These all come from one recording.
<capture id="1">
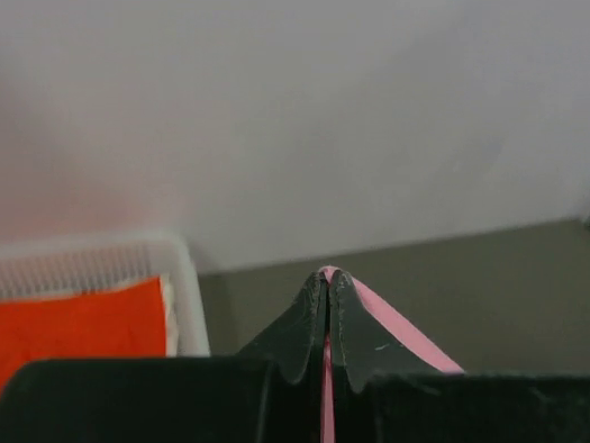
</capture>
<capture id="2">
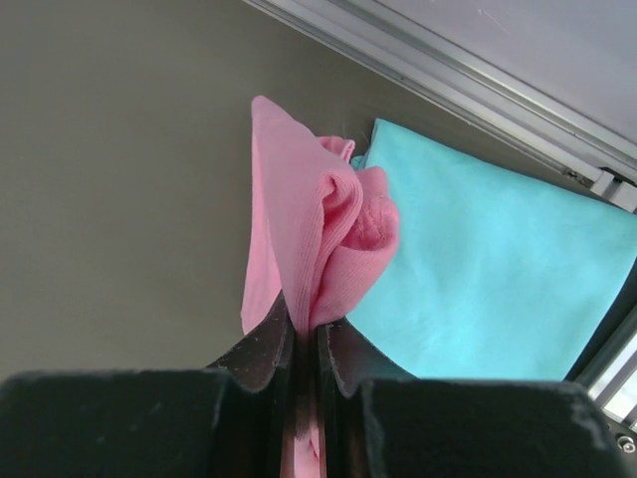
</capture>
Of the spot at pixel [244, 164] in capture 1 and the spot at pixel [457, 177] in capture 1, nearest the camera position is the spot at pixel [244, 164] in capture 1.
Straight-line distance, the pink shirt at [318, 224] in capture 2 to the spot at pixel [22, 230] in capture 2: 40.1 centimetres.
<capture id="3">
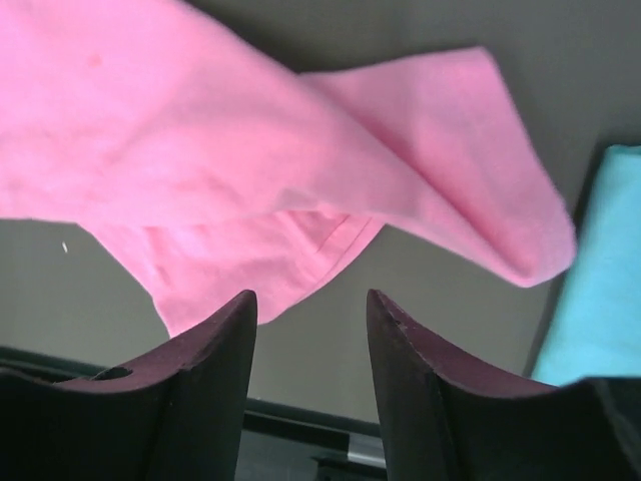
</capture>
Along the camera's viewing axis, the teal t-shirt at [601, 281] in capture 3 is 20.4 centimetres out.
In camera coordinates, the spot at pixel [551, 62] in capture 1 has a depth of 56.6 centimetres.
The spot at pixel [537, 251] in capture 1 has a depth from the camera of 79.9 centimetres.
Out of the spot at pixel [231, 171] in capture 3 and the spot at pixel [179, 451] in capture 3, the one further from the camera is the spot at pixel [231, 171] in capture 3.
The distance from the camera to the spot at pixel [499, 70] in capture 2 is 30.6 centimetres.
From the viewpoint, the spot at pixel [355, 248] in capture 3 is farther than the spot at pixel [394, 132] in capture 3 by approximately 3.4 centimetres.
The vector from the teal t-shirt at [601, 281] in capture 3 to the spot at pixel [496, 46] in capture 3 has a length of 13.2 centimetres.
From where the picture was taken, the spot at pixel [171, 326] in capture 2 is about 38.1 centimetres away.
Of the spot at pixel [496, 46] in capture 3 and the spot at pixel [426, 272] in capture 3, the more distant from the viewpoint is the spot at pixel [426, 272] in capture 3.
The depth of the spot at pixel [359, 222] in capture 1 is 70.4 centimetres.
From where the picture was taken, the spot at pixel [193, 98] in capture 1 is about 47.8 centimetres away.
